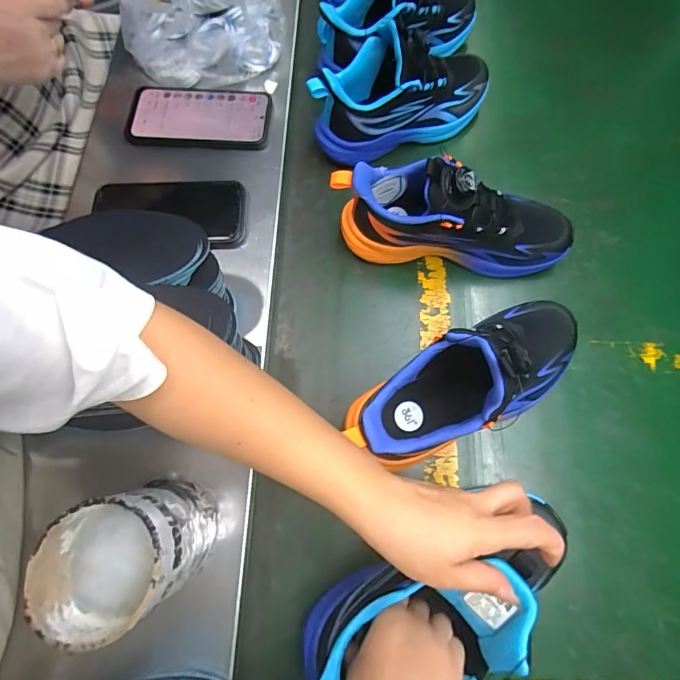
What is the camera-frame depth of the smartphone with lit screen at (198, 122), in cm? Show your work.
Edges: (128, 115), (270, 122)
Real size across the line of sight ≈ 17.0 cm
Size in pixels = √((270 − 128)² + (122 − 115)²) = 142 px
Focal length ≈ 440 px
Distance = focal length × real size ÷ size in pixels = 440 × 17.0 ÷ 142 = 52.7 cm
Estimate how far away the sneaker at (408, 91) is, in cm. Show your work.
Edges: (306, 88), (487, 88)
Real size across the line of sight ≈ 21.2 cm
Size in pixels = 487 − 306 = 181 px
Distance = focal length × real size ÷ size in pixels = 440 × 21.2 ÷ 181 = 51.5 cm
